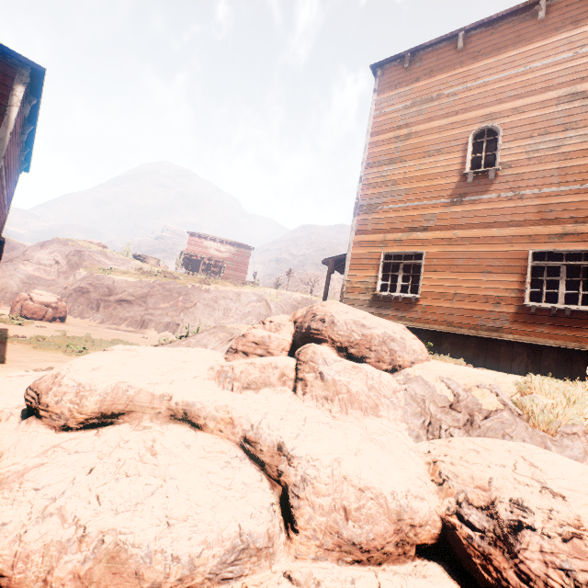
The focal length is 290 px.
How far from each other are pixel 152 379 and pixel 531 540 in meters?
3.65

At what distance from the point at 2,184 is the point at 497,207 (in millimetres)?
13388

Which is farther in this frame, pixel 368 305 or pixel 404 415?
pixel 368 305

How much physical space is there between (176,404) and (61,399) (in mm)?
1072

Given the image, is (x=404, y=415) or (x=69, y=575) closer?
(x=69, y=575)

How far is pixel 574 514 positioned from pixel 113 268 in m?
40.0

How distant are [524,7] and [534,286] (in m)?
8.71

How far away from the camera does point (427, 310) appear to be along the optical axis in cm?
899

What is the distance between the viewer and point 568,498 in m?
2.21

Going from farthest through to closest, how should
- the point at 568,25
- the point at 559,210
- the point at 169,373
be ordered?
the point at 568,25, the point at 559,210, the point at 169,373

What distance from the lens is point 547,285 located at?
13688 mm

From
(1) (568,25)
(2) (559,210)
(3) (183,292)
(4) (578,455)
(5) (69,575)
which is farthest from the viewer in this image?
(3) (183,292)

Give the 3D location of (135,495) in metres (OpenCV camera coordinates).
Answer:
(-1.22, 1.56, 2.27)

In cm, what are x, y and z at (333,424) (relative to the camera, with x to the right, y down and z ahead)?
(47, 155, 349)

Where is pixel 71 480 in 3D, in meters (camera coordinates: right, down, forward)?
(-1.77, 1.48, 2.34)

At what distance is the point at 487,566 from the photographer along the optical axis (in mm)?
2115

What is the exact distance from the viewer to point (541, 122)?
8281 millimetres

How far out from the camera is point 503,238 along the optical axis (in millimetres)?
8234

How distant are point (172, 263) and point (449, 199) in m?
72.6

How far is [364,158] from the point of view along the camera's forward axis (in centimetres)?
1140

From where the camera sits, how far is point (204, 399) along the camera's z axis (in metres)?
3.28

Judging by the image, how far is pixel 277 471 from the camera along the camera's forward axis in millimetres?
2760

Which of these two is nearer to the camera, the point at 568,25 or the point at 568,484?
the point at 568,484
